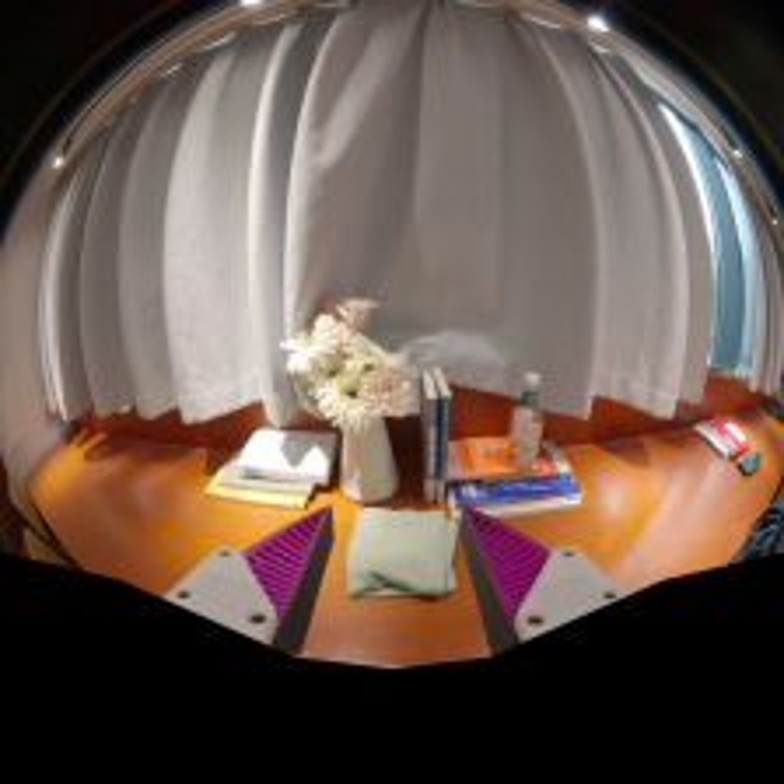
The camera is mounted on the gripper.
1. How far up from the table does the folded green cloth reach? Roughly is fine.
Its top is 3 cm up.
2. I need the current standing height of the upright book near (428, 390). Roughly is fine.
Its top is 24 cm up.
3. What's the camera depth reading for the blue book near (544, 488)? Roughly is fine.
The depth is 57 cm.
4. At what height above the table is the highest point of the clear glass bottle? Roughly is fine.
Its top is 25 cm up.
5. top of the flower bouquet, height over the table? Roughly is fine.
It reaches 39 cm.
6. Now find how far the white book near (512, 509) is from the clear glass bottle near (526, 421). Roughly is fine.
Straight line: 18 cm.
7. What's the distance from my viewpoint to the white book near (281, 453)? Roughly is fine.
67 cm from the camera.
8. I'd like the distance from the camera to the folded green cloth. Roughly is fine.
It's 48 cm away.
